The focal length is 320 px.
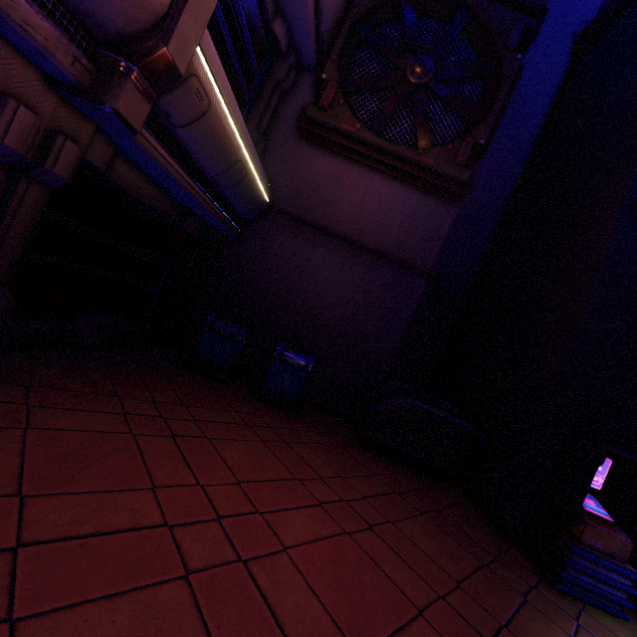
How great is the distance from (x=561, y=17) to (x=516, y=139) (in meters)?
3.41

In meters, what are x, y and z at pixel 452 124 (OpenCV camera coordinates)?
(3.15, -4.55, 7.49)

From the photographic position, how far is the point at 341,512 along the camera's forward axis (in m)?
3.68

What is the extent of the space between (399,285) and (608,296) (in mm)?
3849

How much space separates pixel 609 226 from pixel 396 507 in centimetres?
595

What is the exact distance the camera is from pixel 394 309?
7.87 m

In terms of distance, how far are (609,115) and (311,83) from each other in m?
6.85

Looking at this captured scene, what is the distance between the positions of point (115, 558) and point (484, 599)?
3463 millimetres

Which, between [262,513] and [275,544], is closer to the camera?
[275,544]

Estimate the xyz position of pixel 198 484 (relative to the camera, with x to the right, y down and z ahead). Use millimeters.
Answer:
(-1156, 1598, 3070)

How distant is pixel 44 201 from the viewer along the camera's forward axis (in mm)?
3586

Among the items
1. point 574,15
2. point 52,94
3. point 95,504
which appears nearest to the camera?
point 95,504

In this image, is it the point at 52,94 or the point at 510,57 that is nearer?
the point at 52,94

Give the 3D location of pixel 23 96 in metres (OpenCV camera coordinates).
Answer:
(-2.63, -1.98, 2.84)

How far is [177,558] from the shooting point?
220 cm

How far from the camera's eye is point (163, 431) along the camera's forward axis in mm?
3723

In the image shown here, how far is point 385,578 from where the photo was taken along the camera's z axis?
2904 millimetres

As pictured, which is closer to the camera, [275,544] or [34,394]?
[275,544]

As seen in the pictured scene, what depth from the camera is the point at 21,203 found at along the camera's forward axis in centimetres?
325

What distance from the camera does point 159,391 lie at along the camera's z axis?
4750 mm

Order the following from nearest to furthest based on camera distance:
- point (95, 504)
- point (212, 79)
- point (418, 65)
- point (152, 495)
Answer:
point (95, 504) → point (152, 495) → point (212, 79) → point (418, 65)

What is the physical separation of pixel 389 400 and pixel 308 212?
489cm

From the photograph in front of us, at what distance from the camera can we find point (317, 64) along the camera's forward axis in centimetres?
808
